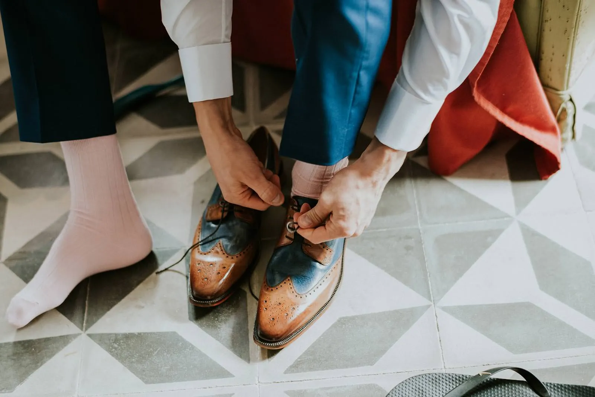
Prompt: Could you estimate how far the pink sock at (86, 229) is from the camera?
Response: approximately 98.9 cm

Prompt: Say the depth of the point at (78, 108).
Response: approximately 88.4 cm

Prompt: whats closer to the camera the brown and blue brogue shoe at (227, 237) or the point at (354, 87)
Response: the point at (354, 87)

Prompt: Camera-to-white dress shirt cuff at (405, 119) range?
Response: approximately 83.0 cm

Prompt: Depth to the point at (408, 282), please.
Response: approximately 99.8 cm

Prompt: how far the pink sock at (86, 229) from the white dress shirt cuff at (405, 119)
Response: approximately 43.3 cm

Prompt: Please verify whether the lens is less than 200 cm from the point at (275, 38).
Response: yep

